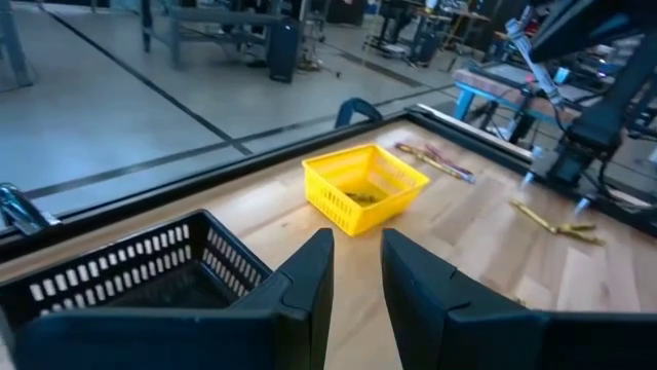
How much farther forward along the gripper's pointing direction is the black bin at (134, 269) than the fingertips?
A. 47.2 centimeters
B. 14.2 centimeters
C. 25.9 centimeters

B. 14.2 centimeters

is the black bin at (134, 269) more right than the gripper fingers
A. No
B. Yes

A. No

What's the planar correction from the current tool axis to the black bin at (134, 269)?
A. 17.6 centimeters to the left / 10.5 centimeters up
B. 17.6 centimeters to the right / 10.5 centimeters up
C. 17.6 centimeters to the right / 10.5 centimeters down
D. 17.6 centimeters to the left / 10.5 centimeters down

D. 17.6 centimeters to the left / 10.5 centimeters down

